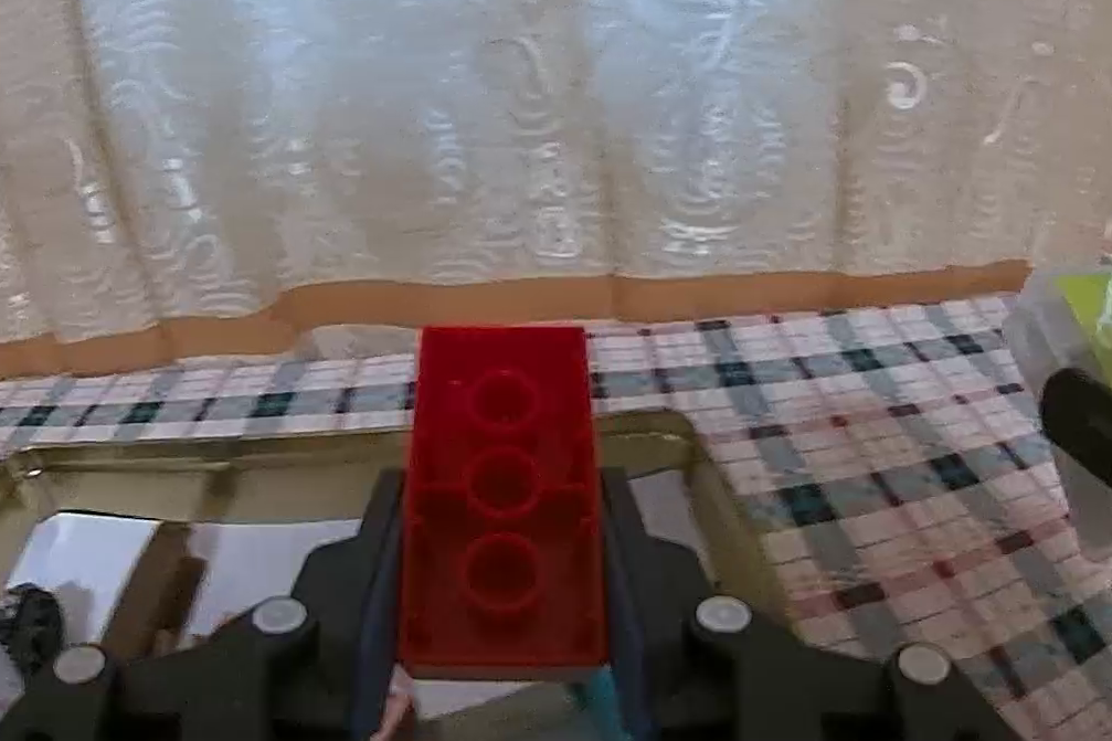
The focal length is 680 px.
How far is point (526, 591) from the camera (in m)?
0.099
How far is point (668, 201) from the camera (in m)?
0.378
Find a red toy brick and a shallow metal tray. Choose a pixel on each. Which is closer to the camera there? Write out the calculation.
Red toy brick: pixel (505, 573), depth ≈ 10.2 cm
Shallow metal tray: pixel (241, 478), depth ≈ 25.1 cm
Comparison: 10.2 < 25.1
Closer to the camera: red toy brick
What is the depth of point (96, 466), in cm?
24.5
